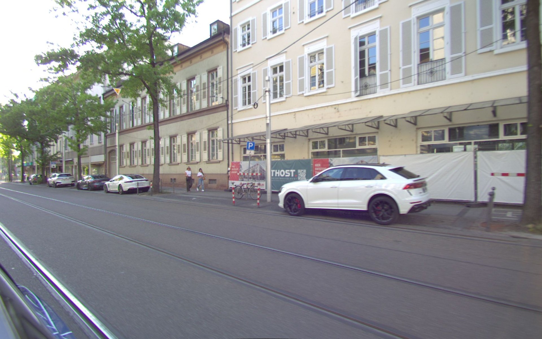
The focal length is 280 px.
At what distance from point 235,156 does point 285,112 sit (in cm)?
514

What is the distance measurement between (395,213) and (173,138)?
2215 centimetres

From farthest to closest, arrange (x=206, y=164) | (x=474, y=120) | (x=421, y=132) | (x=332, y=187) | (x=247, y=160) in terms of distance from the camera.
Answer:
(x=206, y=164), (x=247, y=160), (x=421, y=132), (x=474, y=120), (x=332, y=187)

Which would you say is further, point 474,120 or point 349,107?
point 349,107

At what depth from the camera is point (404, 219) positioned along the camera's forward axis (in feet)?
27.4

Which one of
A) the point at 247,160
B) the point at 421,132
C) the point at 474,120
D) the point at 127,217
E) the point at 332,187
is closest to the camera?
the point at 332,187

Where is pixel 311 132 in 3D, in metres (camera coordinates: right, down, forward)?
(2.51, -1.96, 15.70)

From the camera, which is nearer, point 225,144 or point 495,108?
point 495,108

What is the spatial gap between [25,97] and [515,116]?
5090 cm

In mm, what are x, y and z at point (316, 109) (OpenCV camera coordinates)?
(2736, -3153, 15513)

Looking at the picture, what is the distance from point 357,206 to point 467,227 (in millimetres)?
2706

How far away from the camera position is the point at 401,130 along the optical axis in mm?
12581

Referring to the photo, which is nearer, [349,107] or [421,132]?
[421,132]

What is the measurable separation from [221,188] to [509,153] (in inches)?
642

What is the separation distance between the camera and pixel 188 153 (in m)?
24.0

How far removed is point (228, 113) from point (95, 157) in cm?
2791

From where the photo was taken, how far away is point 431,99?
11835 millimetres

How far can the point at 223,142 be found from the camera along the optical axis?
67.8 ft

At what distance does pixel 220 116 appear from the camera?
21006 mm

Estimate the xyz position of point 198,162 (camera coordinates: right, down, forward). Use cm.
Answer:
(-553, -45, 2279)

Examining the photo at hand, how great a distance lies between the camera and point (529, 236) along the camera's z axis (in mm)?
6261

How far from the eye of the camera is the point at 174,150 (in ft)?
84.3

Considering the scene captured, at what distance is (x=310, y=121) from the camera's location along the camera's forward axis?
622 inches
